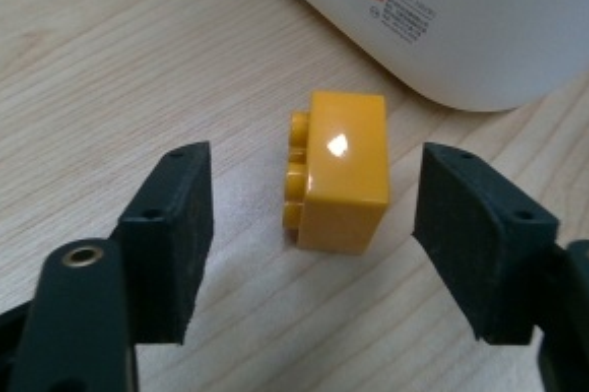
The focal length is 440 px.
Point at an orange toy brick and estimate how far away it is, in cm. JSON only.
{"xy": [336, 181], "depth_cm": 10.0}
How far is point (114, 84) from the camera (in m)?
0.154
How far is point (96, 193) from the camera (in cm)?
13.1
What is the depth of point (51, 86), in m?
0.153
